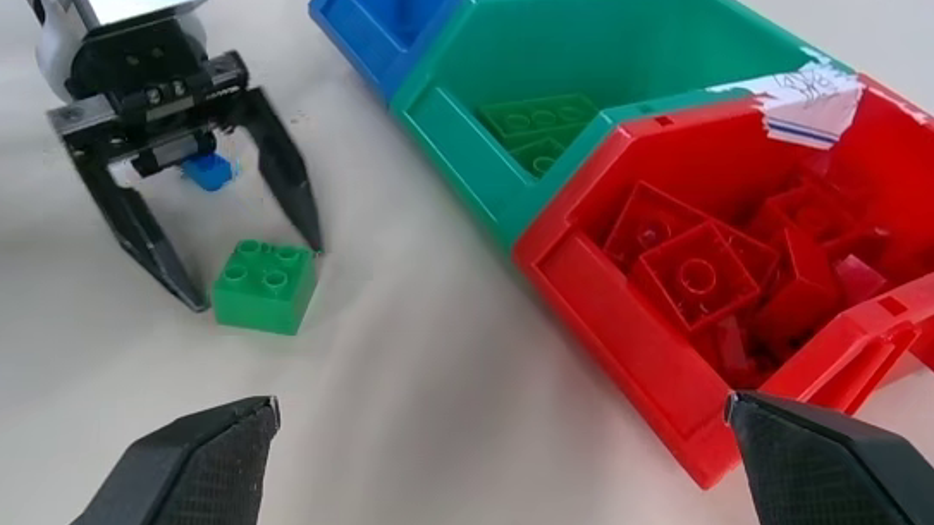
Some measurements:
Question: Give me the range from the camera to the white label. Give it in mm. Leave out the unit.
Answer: 286

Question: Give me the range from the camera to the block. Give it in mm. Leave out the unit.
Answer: 257

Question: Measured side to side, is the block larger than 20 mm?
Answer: Yes.

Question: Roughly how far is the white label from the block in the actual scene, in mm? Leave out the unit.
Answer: 234

